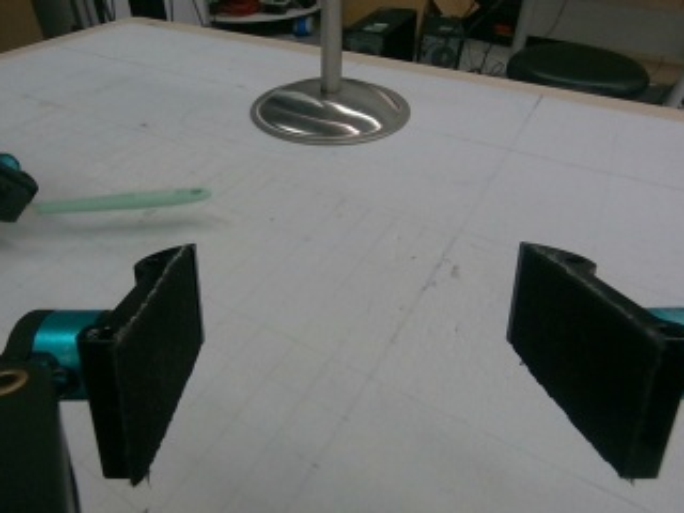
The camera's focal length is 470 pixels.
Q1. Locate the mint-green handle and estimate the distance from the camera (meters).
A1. (120,197), 0.285 m

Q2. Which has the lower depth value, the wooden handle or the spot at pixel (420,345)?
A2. wooden handle not found

